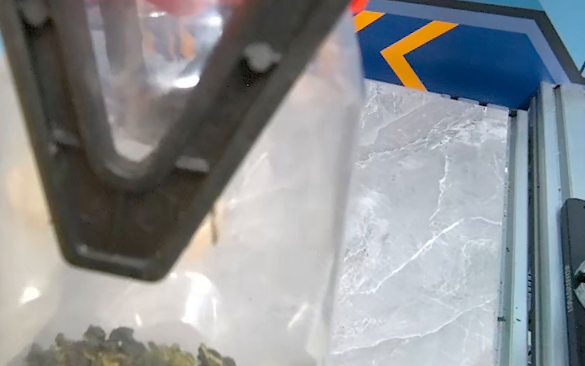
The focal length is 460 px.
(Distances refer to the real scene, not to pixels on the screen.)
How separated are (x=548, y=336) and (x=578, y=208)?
0.135 meters

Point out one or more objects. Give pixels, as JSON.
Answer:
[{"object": "clear glass jar", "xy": [260, 297]}]

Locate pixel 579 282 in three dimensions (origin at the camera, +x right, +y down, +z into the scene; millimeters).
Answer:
(192, 65, 395)

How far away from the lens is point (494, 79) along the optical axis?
2.090 ft

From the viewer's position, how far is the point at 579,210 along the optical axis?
1.518 ft

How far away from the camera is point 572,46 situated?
59.8 centimetres

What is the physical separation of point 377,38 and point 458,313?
38.6 centimetres

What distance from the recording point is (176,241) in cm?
6.8

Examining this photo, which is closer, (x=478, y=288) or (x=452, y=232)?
(x=478, y=288)

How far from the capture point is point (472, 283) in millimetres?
394

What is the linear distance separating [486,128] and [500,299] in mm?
216

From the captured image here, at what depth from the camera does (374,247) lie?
0.405 meters

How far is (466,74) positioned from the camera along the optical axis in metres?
0.644

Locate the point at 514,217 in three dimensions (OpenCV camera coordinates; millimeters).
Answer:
(177, 26, 459)

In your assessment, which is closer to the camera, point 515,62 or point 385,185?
point 385,185

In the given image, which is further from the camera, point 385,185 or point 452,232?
point 385,185

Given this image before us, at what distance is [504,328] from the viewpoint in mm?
369

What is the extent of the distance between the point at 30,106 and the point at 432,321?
1.144 ft
